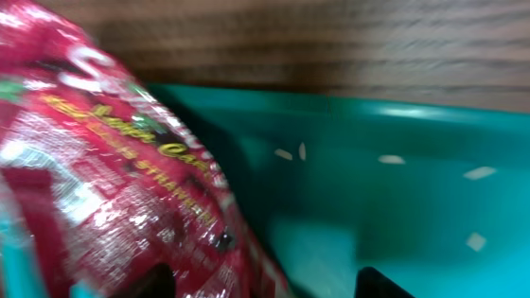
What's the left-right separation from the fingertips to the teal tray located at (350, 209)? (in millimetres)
Right by 30 mm

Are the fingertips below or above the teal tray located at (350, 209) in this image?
Below

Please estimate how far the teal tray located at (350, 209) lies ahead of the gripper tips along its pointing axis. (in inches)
0.8 in

